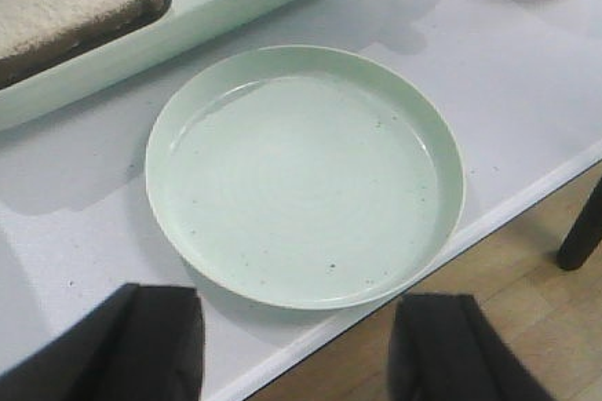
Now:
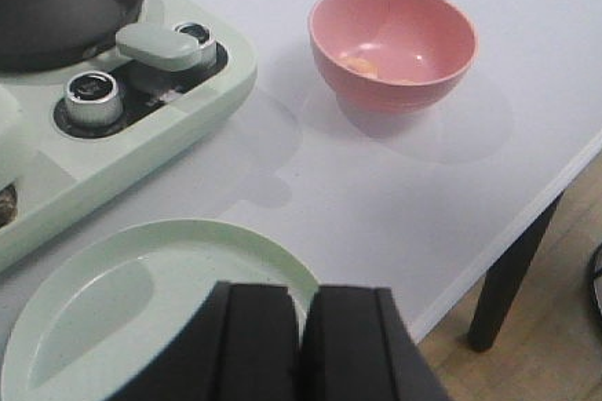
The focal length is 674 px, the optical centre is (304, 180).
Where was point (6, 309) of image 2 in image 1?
[151, 105]
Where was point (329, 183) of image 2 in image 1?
[466, 40]
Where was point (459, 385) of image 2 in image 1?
[539, 297]
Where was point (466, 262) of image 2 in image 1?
[597, 134]
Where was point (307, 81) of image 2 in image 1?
out of view
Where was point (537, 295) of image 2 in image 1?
out of view
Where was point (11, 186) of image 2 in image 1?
out of view
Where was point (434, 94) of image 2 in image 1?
out of view
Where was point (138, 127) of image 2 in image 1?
out of view
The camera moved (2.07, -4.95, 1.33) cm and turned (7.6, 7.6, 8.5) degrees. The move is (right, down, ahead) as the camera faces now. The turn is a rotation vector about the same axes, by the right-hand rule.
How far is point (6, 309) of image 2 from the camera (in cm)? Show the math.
Match in image 1: (151, 105)
Lens distortion: small
Corrected for the turn = (151, 105) rotated by (-7.6, -7.6, -8.5) degrees = (51, 224)
Shift in y = 224 − 309 = -85 px
Pixels from centre = 224 − 180 = 44 px
Depth = (focal length × move down − pixels from centre × move ahead) / shift = (674 × (-4.95) − 44 × 1.33) / (-85) = (-3336.3 − 58.52) / (-85) = -3394.82 / (-85) = 39.9 cm
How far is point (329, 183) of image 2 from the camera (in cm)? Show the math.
Match in image 1: (466, 40)
Lens distortion: small
Corrected for the turn = (466, 40) rotated by (-7.6, -7.6, -8.5) degrees = (357, 118)
Shift in y = 118 − 183 = -65 px
Pixels from centre = 118 − 180 = -62 px
Depth = (focal length × move down − pixels from centre × move ahead) / shift = (674 × (-4.95) − (-62) × 1.33) / (-65) = (-3336.3 − (-82.46)) / (-65) = -3253.84 / (-65) = 50.1 cm
